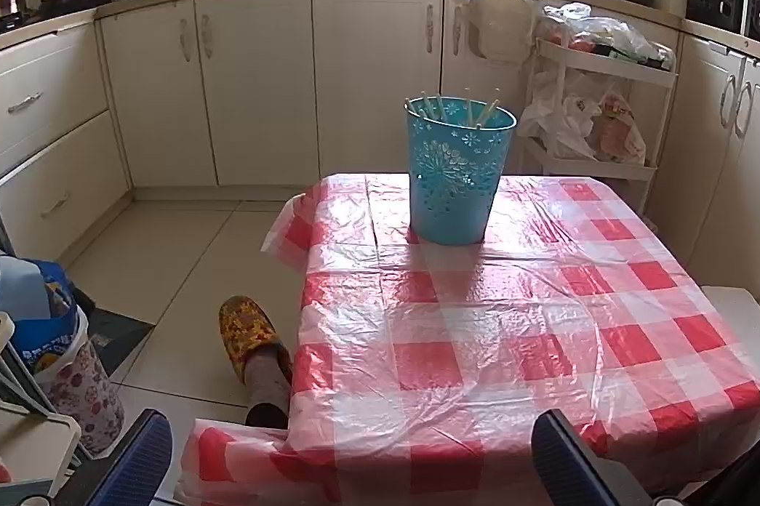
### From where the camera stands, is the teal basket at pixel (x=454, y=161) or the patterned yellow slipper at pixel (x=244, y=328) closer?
The teal basket is nearer the lens.

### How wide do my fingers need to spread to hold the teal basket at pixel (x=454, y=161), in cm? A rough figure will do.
Best guess: 11 cm.

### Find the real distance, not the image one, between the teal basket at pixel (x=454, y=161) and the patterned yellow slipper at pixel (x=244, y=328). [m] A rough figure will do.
~0.59 m

